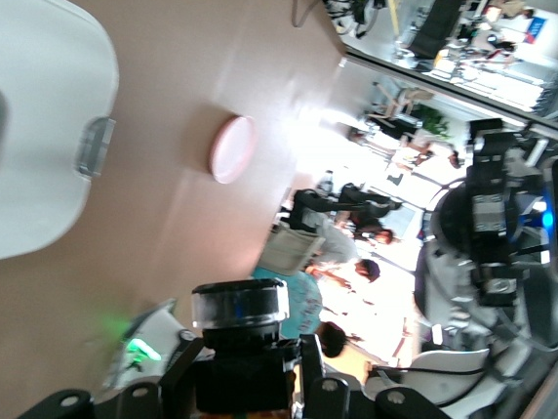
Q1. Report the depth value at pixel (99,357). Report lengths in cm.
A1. 88.0 cm

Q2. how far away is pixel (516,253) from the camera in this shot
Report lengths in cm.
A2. 32.4 cm

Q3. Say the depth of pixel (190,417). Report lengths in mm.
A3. 133 mm

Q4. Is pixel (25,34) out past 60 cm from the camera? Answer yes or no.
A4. No

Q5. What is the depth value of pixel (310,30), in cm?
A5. 108.1 cm

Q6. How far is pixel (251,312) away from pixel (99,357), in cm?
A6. 90.7 cm

